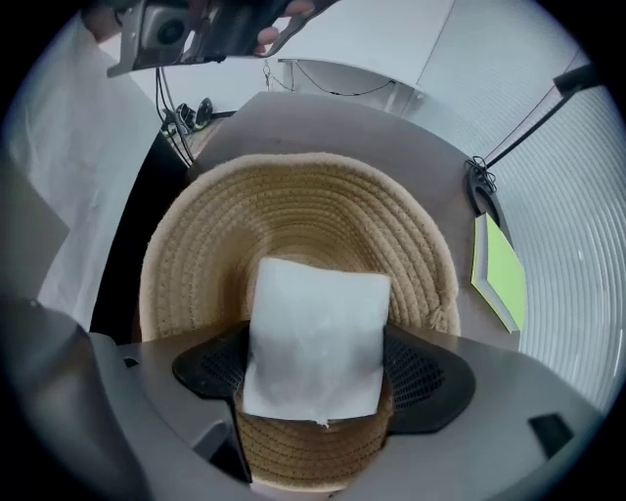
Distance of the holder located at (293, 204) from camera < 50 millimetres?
no
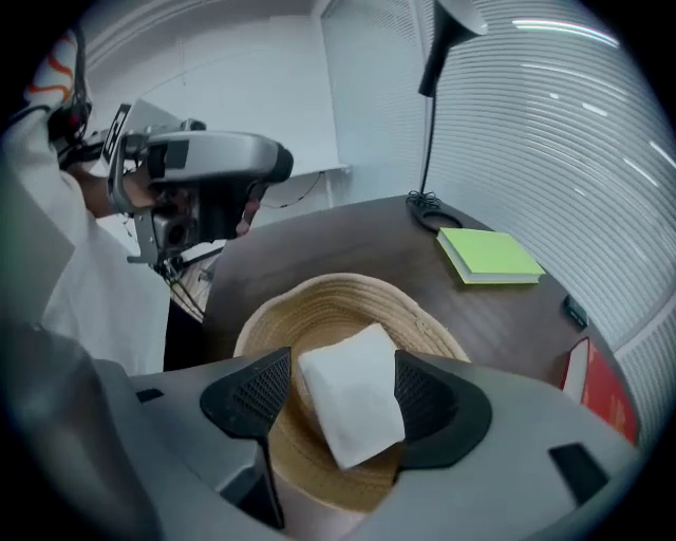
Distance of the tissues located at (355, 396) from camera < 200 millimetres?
yes
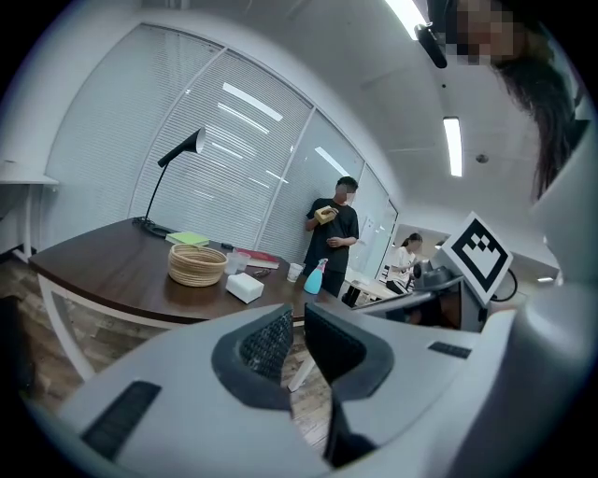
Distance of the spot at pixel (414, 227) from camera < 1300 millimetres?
no
